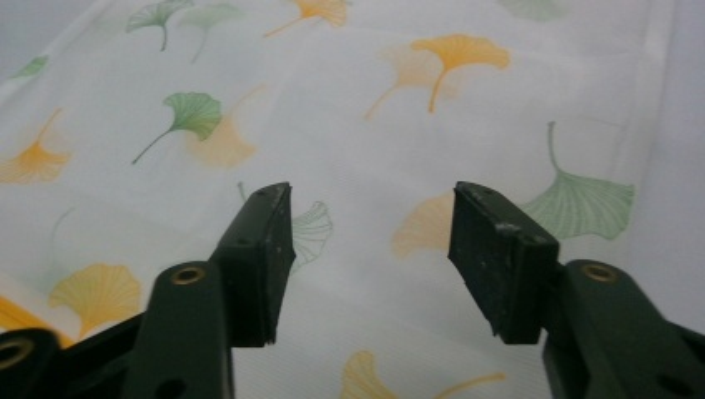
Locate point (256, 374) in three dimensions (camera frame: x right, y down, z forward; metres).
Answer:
(-0.039, 0.073, 0.149)

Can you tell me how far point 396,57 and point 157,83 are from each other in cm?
16.1

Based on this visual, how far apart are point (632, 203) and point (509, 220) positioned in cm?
10.8

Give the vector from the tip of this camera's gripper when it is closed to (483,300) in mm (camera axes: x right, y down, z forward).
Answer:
(23, 16, -26)

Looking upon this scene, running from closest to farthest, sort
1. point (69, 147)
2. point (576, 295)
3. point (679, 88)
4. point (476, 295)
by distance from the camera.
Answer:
point (576, 295) < point (476, 295) < point (679, 88) < point (69, 147)

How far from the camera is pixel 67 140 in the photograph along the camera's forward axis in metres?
0.234

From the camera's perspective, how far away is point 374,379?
13.9 cm

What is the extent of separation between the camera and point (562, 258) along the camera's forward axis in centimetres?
14.5

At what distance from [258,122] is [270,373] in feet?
0.439

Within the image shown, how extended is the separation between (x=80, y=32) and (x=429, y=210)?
1.037ft

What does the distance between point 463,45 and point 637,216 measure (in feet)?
0.411

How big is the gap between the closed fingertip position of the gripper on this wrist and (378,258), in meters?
0.052

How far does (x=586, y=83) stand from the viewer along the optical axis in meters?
0.180

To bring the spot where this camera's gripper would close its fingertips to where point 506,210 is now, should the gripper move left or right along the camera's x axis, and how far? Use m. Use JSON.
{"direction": "right", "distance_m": 0.028}

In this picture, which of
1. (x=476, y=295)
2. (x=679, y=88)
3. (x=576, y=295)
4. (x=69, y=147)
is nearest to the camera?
(x=576, y=295)

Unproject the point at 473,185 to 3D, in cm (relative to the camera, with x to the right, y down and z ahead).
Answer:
(3.4, -0.4, 9.9)

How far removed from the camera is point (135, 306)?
0.560 feet

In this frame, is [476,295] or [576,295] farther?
[476,295]

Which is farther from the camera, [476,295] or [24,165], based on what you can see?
[24,165]

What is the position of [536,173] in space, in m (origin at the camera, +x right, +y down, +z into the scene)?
(0.084, -0.012, 0.164)

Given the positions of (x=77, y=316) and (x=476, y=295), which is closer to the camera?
(x=476, y=295)

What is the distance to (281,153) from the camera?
0.645ft

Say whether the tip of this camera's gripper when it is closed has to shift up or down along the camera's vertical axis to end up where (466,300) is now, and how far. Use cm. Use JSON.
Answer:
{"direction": "down", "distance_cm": 3.2}

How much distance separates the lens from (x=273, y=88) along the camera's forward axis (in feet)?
0.724

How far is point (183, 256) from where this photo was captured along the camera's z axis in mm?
178

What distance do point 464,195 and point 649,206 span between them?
10.7cm

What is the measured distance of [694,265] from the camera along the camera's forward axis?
0.136m
